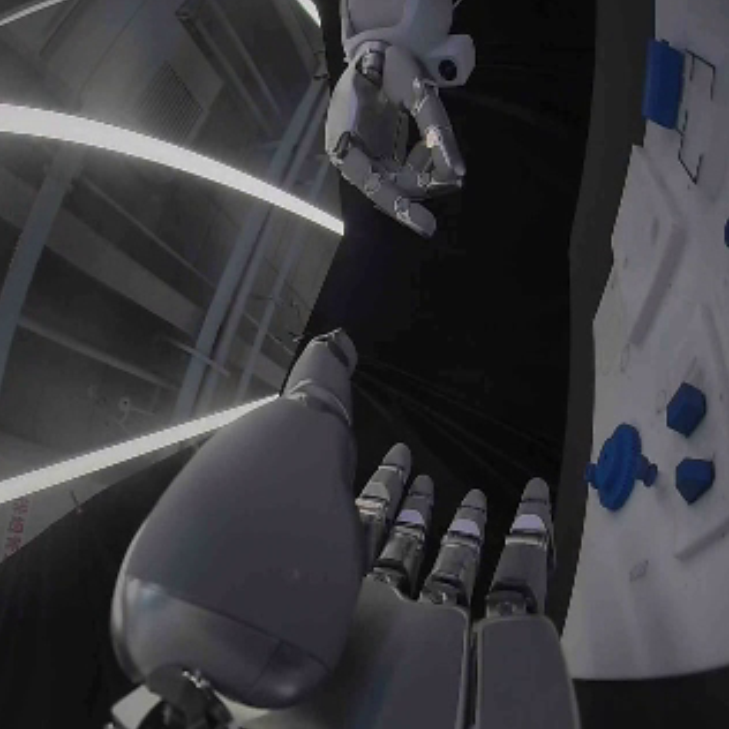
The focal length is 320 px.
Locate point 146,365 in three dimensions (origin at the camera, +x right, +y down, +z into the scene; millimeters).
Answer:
(-1693, -13, 2069)

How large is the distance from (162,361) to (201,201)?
3.611 feet

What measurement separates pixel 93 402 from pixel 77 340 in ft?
1.42

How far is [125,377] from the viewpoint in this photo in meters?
1.95

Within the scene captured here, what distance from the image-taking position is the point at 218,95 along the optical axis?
7.174 ft

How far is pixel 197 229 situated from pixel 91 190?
2.902 feet

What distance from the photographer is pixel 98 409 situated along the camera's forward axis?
182.2 centimetres

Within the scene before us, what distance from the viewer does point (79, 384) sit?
5.532ft

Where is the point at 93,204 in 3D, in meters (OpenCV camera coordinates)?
(-1.783, -0.930, 1.511)

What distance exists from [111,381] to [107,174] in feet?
4.11

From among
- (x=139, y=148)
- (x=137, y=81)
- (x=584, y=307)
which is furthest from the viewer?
(x=137, y=81)

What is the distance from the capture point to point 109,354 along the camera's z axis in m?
1.81

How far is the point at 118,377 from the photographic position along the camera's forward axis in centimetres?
190.8

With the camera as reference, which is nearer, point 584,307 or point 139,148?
point 584,307

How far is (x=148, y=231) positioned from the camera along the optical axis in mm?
1902

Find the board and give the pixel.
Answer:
(716, 365)

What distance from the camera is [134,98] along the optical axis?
5.330 ft

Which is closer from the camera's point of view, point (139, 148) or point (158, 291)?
point (139, 148)
